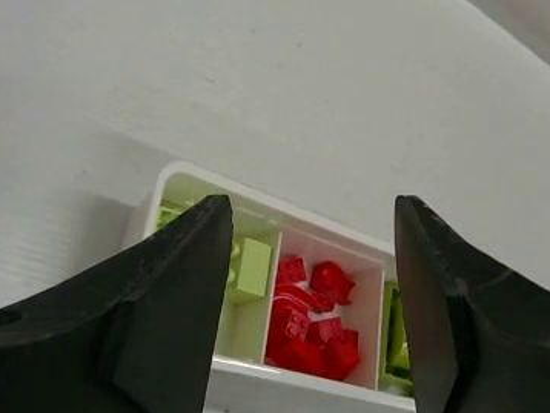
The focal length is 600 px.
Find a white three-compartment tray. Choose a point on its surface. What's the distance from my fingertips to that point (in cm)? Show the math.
Where the fingertips would meet: at (320, 207), depth ~ 14.9 cm
White three-compartment tray: at (281, 226), depth ~ 36.4 cm
Forward = object depth - fingertip depth = 36.4 - 14.9 = 21.5 cm
Right of the fingertips ~ -3.2 cm
Down from the fingertips ~ 3.5 cm
Distance = sqrt(forward**2 + right**2 + down**2) = sqrt(21.5**2 + (-3.2)**2 + 3.5**2) = 22.0 cm
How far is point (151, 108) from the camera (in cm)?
38.5
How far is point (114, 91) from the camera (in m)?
0.37
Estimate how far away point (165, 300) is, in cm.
9.3
